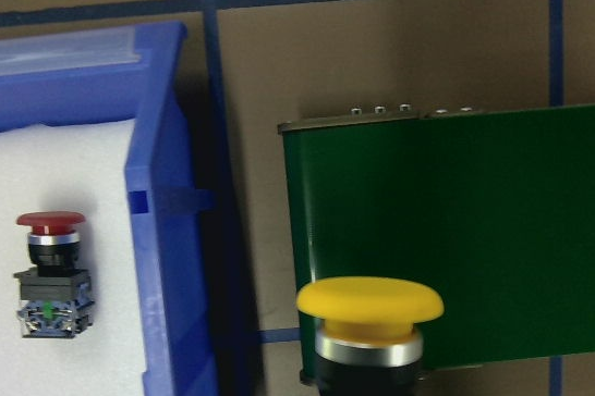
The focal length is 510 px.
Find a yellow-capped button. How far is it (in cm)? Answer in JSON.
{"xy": [366, 310], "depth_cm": 14.4}
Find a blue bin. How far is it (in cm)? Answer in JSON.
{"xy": [110, 74], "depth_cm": 28.9}
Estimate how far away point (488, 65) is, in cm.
35.6
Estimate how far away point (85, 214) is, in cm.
33.4
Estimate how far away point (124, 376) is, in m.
0.35
